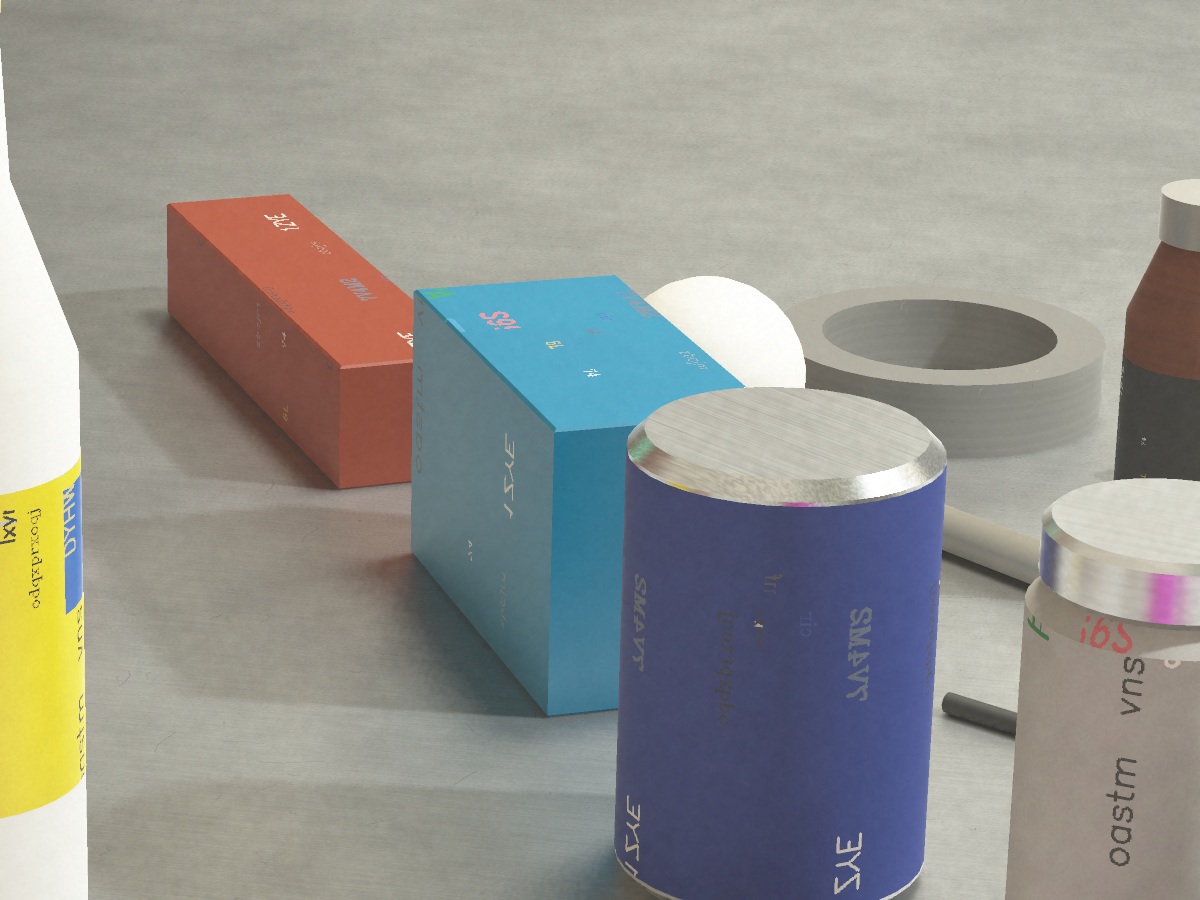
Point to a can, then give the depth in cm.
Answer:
(777,646), 89.3 cm

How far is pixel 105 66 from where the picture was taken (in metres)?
1.69

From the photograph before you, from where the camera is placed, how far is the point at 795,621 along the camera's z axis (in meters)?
0.89

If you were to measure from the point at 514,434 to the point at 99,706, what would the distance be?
12.9 cm

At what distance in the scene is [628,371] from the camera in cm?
105.3

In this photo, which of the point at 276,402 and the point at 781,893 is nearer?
the point at 781,893

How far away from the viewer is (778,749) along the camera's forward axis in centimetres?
90.1

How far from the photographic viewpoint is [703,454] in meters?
0.90

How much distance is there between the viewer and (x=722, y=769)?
90.5cm

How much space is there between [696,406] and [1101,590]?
0.14m

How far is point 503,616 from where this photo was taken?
106.3 cm

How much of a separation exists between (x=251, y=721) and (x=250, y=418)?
0.24 meters

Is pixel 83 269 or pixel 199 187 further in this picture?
pixel 199 187

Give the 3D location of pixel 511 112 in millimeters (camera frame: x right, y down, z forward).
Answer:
(-36, -139, 1634)

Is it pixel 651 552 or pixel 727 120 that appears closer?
pixel 651 552

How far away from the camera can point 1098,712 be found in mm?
837

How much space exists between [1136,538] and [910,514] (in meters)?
0.07

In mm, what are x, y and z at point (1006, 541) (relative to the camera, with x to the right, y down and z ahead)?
(116, 26, 1135)
